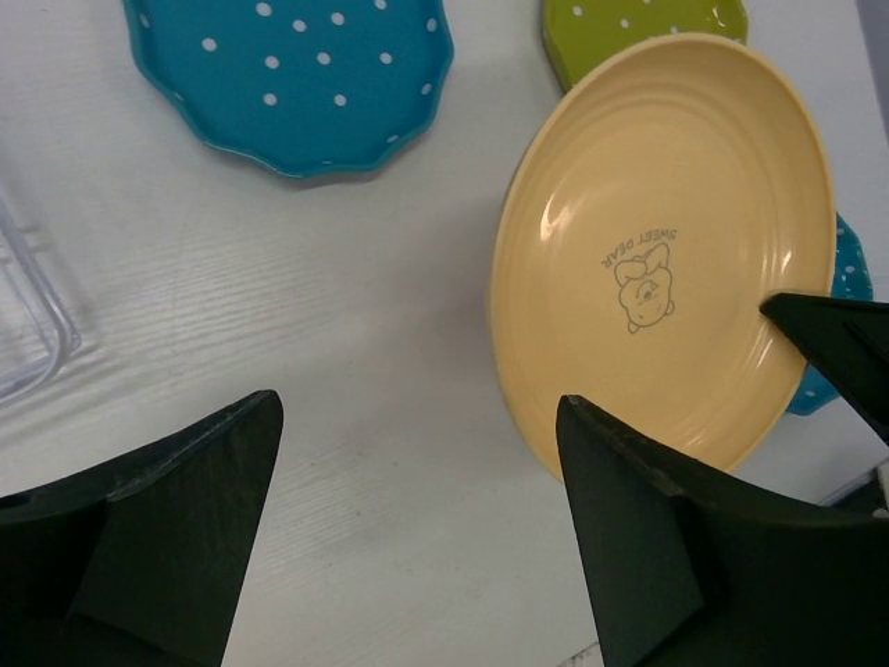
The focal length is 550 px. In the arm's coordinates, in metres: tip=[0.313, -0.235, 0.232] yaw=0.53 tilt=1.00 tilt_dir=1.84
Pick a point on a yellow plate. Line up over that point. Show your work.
Yellow plate: pixel (671, 195)
Where the gripper would land: (304, 389)
Gap right in the image ~ 0.133 m
Gap up in the image ~ 0.088 m
Image right, in the arm's axes = (cos(yaw), sin(yaw)) = (cos(0.53), sin(0.53)) = (0.863, 0.506)
Image up, in the arm's axes = (-sin(yaw), cos(yaw)) = (-0.506, 0.863)
Move = gap right * image right + gap up * image up = 0.133 * (0.863, 0.506) + 0.088 * (-0.506, 0.863) = (0.070, 0.143) m
Target = tip + move = (0.313, -0.235) + (0.070, 0.143) = (0.383, -0.092) m
Length of the move = sqrt(0.070**2 + 0.143**2) = 0.159 m
Already lined up (within 0.02 m)? 0.159 >= 0.02, so no
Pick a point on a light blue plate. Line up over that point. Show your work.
Light blue plate: pixel (303, 86)
Where the gripper would land: (304, 389)
Gap right in the image ~ -0.008 m
Gap up in the image ~ 0.188 m
Image right, in the arm's axes = (cos(yaw), sin(yaw)) = (cos(0.53), sin(0.53)) = (0.863, 0.506)
Image up, in the arm's axes = (-sin(yaw), cos(yaw)) = (-0.506, 0.863)
Move = gap right * image right + gap up * image up = -0.008 * (0.863, 0.506) + 0.188 * (-0.506, 0.863) = (-0.102, 0.158) m
Target = tip + move = (0.313, -0.235) + (-0.102, 0.158) = (0.211, -0.077) m
Length of the move = sqrt((-0.102)**2 + 0.158**2) = 0.188 m
Already lined up (within 0.02 m)? 0.188 >= 0.02, so no
